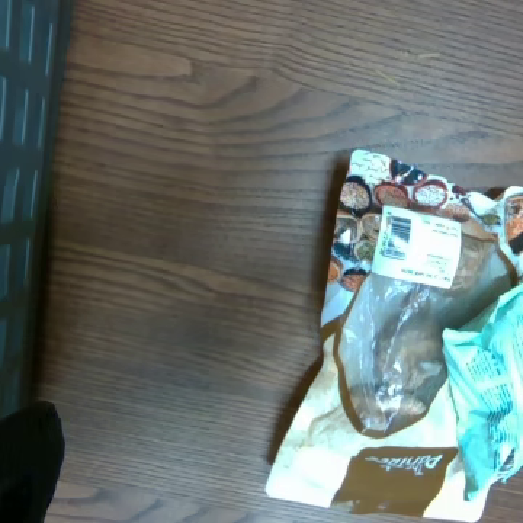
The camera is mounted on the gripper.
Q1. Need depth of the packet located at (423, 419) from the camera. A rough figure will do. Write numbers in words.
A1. two hundred ninety-three millimetres

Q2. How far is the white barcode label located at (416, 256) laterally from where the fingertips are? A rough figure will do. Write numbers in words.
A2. sixty-five millimetres to the right

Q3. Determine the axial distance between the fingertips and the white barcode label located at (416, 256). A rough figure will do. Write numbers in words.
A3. one hundred seventy-eight millimetres

